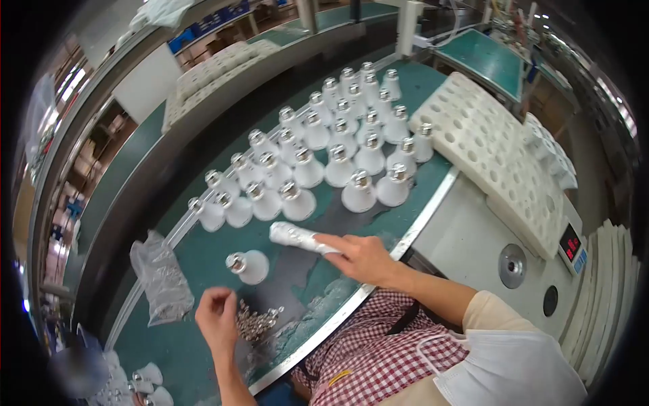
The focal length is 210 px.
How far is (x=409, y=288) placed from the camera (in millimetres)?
283

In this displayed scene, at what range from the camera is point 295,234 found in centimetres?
33.7

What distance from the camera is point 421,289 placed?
27.7 centimetres

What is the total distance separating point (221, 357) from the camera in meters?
0.21

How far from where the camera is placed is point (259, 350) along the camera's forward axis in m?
0.30

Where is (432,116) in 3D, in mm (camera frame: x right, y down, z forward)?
(239, -211, 407)

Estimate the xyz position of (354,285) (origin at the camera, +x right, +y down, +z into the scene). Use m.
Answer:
(0.043, 0.135, 0.341)

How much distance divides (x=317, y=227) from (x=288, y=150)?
0.16m

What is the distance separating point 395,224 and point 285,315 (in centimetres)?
26.3

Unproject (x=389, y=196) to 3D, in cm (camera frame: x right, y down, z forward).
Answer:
(11.2, -2.1, 38.1)

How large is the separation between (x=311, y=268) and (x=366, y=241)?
117 millimetres

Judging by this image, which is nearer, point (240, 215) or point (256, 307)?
point (256, 307)

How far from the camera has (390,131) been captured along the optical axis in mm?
441

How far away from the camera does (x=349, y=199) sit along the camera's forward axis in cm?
39.2

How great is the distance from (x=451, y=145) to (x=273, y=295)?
48.0cm

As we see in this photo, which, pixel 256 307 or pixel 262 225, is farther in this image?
pixel 262 225

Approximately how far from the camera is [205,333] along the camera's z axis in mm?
218

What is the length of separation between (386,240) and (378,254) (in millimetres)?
67

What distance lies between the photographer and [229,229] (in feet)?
1.31

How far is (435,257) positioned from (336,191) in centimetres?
25.7
